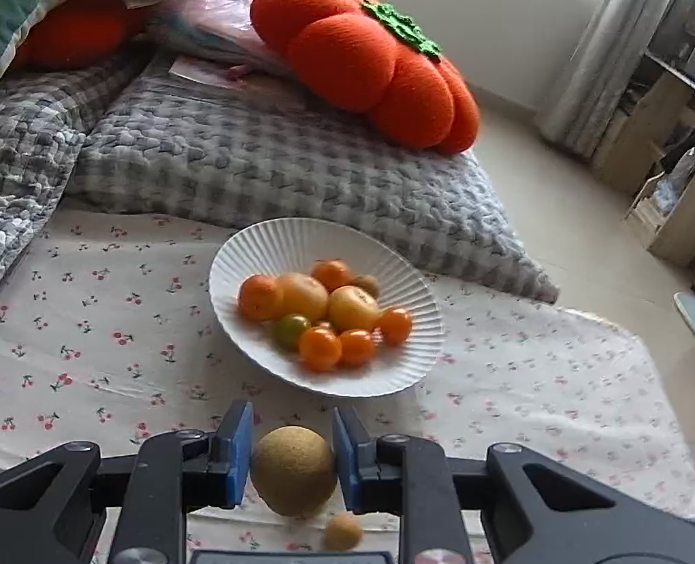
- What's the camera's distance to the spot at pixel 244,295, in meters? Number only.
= 0.400
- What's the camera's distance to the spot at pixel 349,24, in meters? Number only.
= 0.561
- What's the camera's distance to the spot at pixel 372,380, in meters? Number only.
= 0.401
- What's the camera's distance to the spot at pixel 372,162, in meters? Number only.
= 0.598
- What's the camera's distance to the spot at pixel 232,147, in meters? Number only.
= 0.522
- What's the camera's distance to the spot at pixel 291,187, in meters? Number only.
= 0.530
